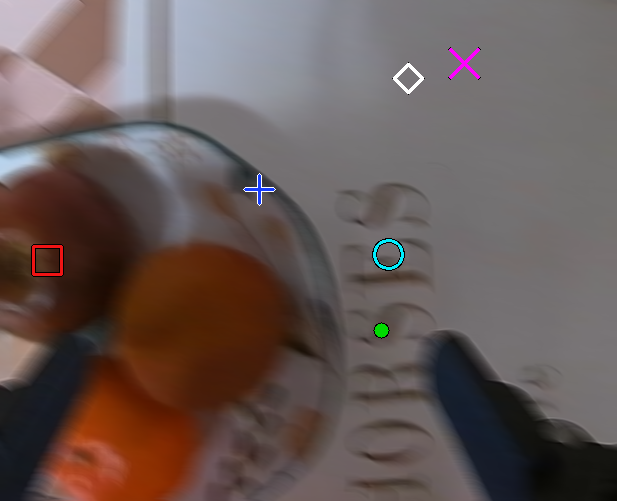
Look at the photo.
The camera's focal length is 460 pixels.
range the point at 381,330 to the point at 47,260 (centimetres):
12.2
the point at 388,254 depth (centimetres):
17.3
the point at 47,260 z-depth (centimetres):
12.2
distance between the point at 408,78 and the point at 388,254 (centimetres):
7.0
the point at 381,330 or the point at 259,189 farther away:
point at 381,330
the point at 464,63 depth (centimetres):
16.7
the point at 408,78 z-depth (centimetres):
16.9
